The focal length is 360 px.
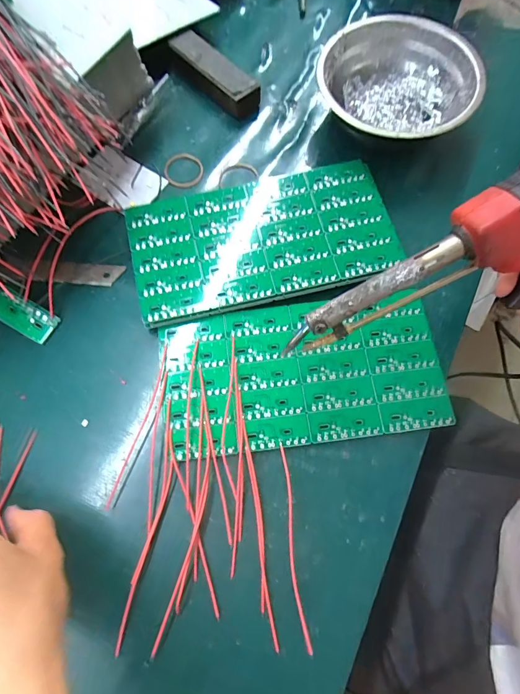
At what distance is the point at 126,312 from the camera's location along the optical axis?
0.896 ft

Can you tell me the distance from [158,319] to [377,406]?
0.532ft

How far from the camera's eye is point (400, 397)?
0.244 meters

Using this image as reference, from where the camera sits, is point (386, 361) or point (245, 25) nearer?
point (386, 361)

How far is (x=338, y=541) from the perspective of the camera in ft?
0.712

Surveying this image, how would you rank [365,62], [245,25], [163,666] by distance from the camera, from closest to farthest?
1. [163,666]
2. [365,62]
3. [245,25]

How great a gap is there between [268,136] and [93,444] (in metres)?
0.293

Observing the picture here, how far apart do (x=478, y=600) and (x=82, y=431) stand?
1.105ft

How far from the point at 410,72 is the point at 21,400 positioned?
0.416 m

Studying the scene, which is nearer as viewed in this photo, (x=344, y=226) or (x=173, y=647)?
(x=173, y=647)

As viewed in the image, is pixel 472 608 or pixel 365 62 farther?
pixel 365 62

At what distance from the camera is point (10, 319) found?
0.265 metres

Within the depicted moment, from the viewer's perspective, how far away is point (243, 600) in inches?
8.14

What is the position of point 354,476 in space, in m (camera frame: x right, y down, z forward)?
(0.062, 0.085, 0.231)

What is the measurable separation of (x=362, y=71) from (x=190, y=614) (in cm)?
44.5

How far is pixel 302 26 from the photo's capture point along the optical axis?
389mm

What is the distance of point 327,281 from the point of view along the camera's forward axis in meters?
0.265

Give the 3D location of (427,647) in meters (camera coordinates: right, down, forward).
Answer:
(0.150, 0.269, 0.306)

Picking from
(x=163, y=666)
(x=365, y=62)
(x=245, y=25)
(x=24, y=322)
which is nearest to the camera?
(x=163, y=666)

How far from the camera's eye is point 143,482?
230 mm

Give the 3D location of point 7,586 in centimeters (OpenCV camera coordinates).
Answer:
(-11.4, 10.8, 15.3)

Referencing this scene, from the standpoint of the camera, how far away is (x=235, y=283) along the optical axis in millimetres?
264

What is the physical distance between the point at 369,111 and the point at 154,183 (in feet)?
0.642
